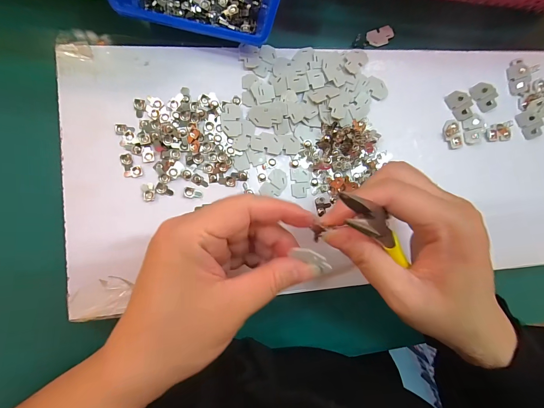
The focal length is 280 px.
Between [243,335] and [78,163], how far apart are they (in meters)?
0.192

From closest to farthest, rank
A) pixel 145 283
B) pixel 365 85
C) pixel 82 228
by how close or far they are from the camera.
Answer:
1. pixel 145 283
2. pixel 82 228
3. pixel 365 85

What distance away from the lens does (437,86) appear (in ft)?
0.862

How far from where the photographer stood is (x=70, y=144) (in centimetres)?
21.1

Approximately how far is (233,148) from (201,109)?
0.130ft

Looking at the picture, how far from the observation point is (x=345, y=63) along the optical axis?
244mm

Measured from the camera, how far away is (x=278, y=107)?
0.759 feet

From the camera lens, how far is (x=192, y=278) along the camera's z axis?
0.466 ft

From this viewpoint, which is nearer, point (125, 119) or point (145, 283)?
point (145, 283)

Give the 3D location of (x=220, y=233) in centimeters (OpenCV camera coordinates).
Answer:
(-2.7, 1.6, 14.9)

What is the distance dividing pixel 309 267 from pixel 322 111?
0.138 metres

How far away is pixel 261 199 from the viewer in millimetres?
154

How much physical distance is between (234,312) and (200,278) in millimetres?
26

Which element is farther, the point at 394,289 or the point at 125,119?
the point at 125,119

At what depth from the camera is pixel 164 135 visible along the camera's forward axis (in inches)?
8.67

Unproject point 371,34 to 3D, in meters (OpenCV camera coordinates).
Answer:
(0.096, -0.164, 0.274)

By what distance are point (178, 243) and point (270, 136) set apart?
12.8 cm

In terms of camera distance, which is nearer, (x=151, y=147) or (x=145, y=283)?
(x=145, y=283)

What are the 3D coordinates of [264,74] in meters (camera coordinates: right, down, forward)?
(-0.007, -0.108, 0.237)

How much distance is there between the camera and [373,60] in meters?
0.252

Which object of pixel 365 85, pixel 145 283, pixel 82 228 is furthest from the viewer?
pixel 365 85

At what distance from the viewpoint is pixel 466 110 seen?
256mm

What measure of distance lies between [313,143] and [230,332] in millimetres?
159
